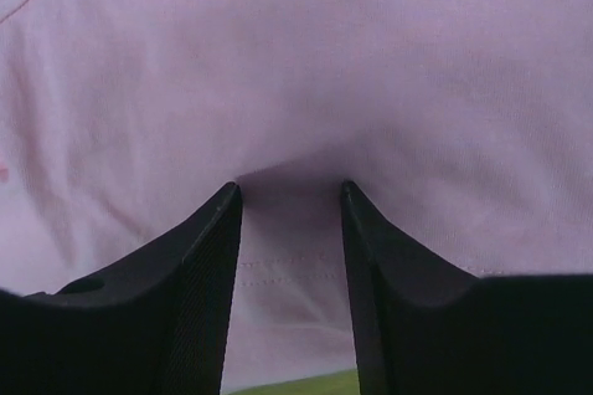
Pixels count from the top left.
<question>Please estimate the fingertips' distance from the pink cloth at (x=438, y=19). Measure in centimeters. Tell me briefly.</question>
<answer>Looks like 6.8 cm.</answer>
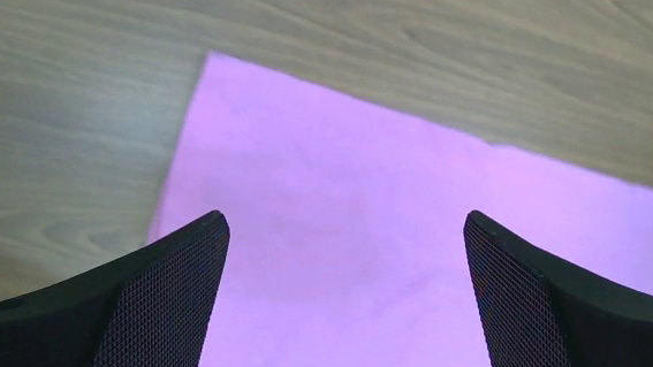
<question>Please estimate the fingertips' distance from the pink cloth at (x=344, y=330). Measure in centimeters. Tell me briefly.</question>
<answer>Looks like 17.9 cm.</answer>
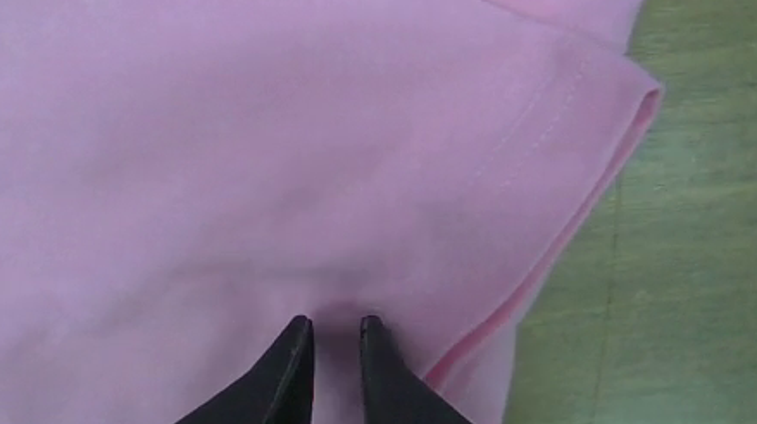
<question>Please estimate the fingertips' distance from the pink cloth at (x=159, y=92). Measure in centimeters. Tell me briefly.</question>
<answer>Looks like 6.7 cm.</answer>
